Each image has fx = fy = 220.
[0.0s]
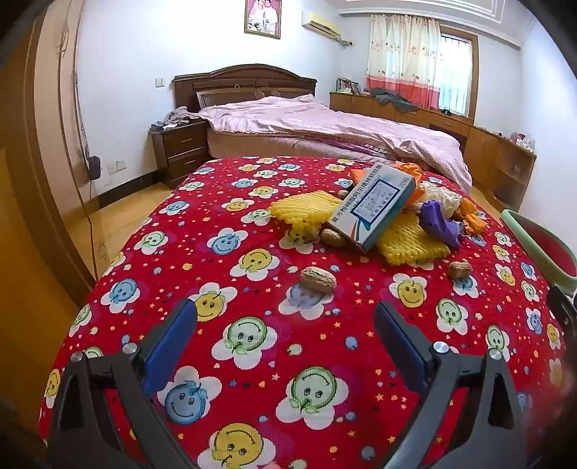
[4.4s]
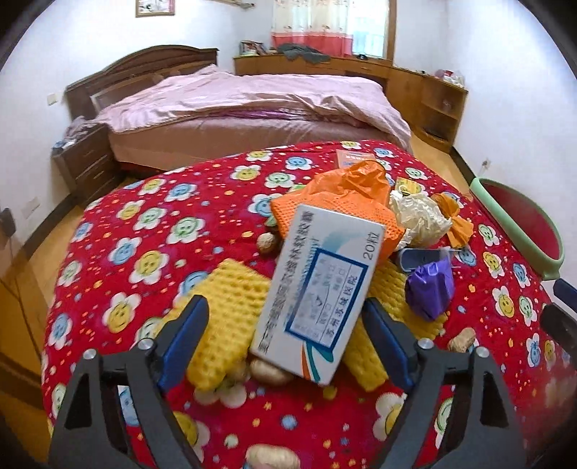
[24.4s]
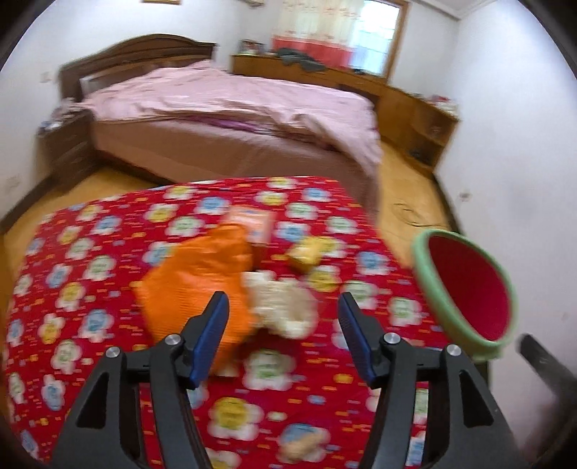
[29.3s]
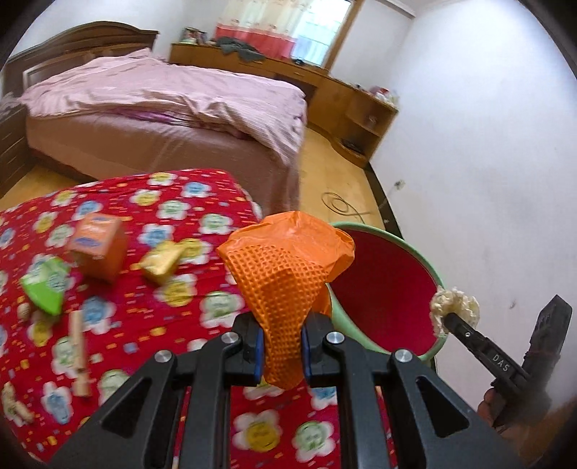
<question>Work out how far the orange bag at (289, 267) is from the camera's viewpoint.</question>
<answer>~9.3 cm</answer>
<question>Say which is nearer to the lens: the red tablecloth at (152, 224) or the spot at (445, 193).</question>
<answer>the red tablecloth at (152, 224)</answer>
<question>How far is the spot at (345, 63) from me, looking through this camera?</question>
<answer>~237.8 cm</answer>
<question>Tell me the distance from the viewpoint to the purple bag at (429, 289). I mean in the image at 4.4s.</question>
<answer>~10.4 cm</answer>
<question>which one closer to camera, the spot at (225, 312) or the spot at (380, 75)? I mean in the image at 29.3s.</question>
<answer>the spot at (225, 312)</answer>
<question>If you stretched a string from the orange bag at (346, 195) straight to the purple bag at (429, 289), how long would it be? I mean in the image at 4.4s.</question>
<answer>~9.5 cm</answer>
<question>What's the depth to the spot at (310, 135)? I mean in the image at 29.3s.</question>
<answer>~252.0 cm</answer>
